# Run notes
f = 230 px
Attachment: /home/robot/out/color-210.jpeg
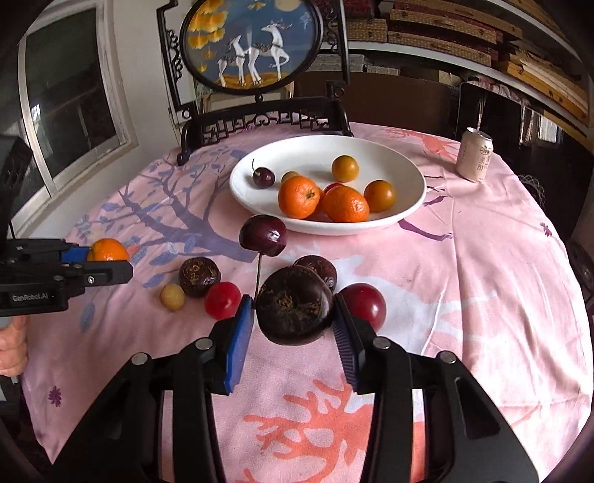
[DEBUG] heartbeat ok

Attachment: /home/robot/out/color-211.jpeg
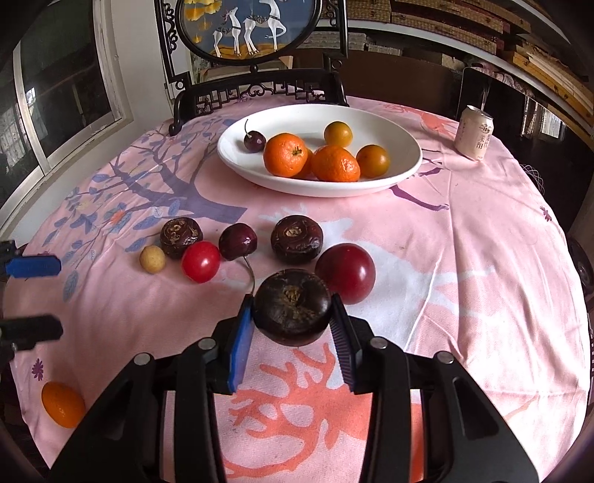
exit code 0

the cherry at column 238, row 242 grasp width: 3.1 centimeters
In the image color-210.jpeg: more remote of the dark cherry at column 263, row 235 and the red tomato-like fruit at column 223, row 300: the red tomato-like fruit
